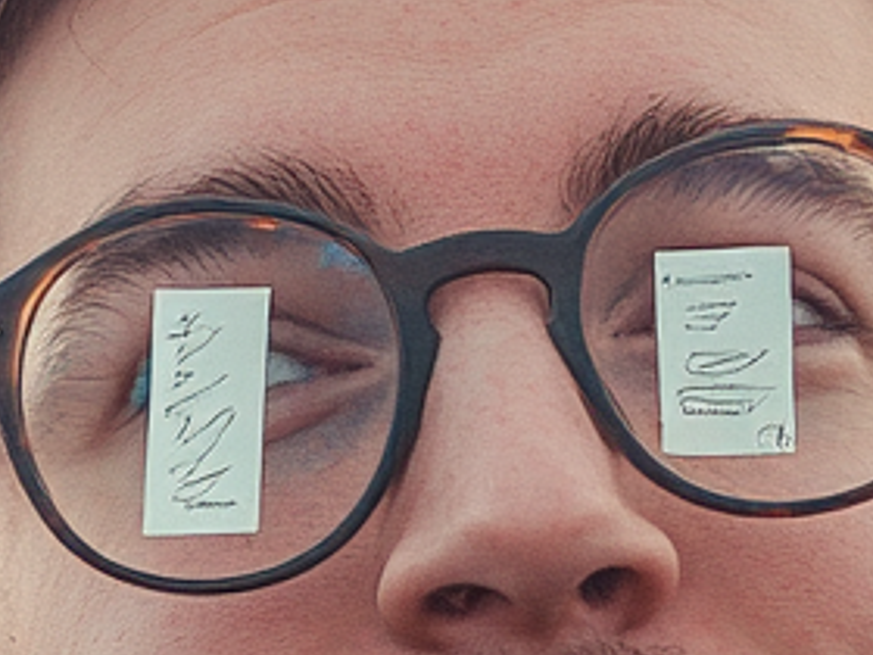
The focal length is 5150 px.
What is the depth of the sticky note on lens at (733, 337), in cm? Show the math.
Edges: (724, 246), (732, 456)
Physical size ≈ 2.6 cm
Size in pixels = sqrt((732 - 724)^2 + (456 - 246)^2) = 210 px
Depth = focal length * physical size / size in pixels = 5150 * 2.6 / 210 = 63.8 cm
